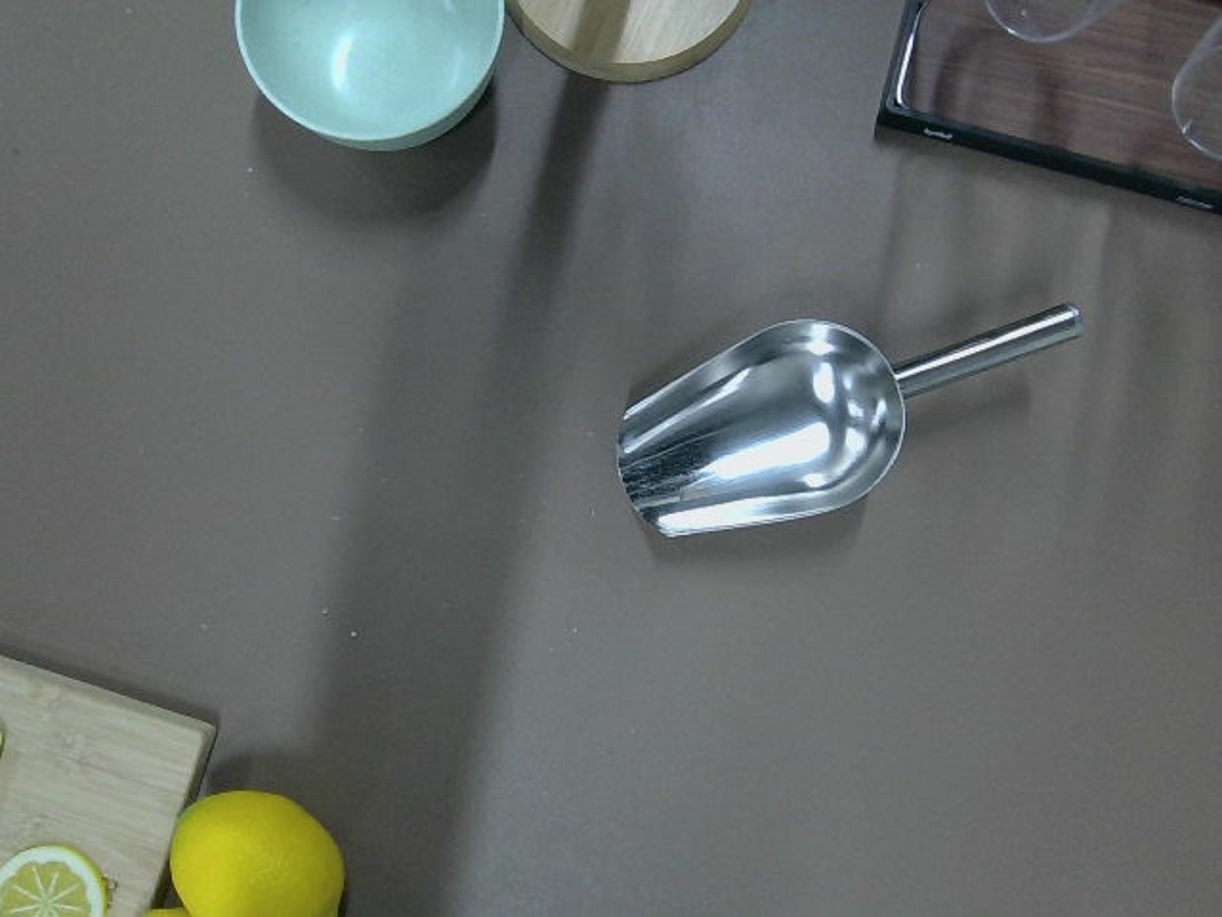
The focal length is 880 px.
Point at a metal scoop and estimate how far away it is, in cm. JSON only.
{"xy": [778, 430], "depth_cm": 45.9}
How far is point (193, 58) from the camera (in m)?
0.496
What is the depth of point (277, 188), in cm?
49.0
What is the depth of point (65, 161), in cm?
49.1
